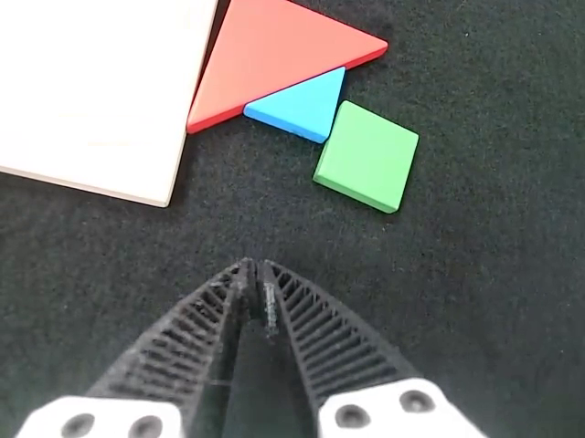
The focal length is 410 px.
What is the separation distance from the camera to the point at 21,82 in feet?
0.47

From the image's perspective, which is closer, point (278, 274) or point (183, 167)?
point (278, 274)

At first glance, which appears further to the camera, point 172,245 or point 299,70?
point 299,70

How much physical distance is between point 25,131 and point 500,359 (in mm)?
197

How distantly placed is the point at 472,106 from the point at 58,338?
0.19 meters

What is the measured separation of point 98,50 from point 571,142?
8.46 inches

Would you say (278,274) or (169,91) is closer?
(278,274)

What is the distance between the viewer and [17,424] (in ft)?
0.41

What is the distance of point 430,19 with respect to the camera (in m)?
0.20

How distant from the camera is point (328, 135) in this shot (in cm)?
16.8

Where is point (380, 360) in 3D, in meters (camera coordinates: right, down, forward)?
(0.020, 0.031, 0.087)

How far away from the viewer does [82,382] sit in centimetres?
13.1

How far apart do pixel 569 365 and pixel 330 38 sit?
173 millimetres

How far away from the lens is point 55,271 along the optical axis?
136mm

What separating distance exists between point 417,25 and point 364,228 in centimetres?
10.2

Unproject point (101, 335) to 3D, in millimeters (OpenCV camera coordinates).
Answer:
(-60, 40, 135)

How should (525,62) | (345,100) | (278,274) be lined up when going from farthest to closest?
(525,62), (345,100), (278,274)

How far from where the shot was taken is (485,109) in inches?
7.63

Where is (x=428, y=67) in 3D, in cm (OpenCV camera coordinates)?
(6.4, -6.7, 19.0)

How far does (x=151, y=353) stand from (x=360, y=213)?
0.10 metres

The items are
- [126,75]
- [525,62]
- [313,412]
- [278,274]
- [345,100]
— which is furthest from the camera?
[525,62]

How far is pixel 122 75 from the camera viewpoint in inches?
6.01

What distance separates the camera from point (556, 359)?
175mm
